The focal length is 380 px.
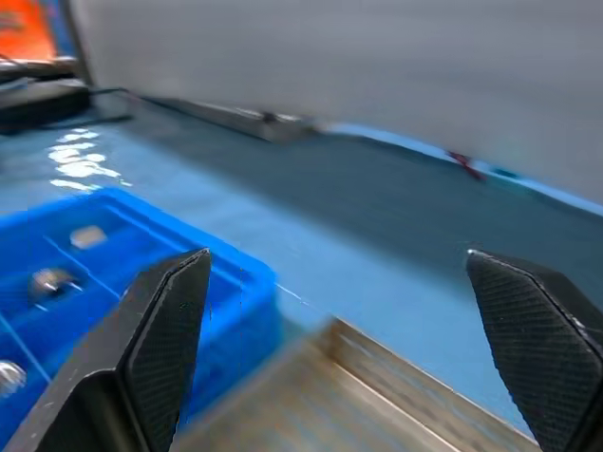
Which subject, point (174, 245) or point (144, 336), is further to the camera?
point (174, 245)

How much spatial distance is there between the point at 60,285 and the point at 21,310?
0.091 feet

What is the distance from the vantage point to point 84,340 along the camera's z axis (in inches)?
2.39

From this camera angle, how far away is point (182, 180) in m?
0.494

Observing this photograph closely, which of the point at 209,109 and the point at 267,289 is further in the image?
the point at 209,109

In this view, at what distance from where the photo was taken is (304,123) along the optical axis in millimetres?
678

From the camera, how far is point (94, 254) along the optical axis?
0.293m

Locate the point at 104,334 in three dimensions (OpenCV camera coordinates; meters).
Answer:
(-0.033, 0.018, 0.062)

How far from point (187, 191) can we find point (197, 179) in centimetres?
3.6

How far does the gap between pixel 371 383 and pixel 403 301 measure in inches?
3.39

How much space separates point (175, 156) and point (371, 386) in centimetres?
47.1

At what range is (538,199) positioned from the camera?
465 mm

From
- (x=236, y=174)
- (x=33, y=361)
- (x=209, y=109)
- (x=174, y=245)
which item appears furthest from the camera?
(x=209, y=109)

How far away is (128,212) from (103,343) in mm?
288

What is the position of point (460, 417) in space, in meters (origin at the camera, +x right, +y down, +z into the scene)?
(0.081, 0.098, 0.190)

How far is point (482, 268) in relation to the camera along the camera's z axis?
95 millimetres

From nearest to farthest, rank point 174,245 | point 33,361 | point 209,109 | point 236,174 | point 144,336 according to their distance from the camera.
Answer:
point 144,336 → point 33,361 → point 174,245 → point 236,174 → point 209,109

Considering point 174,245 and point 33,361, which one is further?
point 174,245

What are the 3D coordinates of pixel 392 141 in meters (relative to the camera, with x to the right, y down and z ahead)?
(0.151, -0.141, 0.626)

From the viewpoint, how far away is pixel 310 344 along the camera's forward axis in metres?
0.222

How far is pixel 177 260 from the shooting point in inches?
3.37

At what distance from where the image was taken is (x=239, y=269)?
0.791 feet
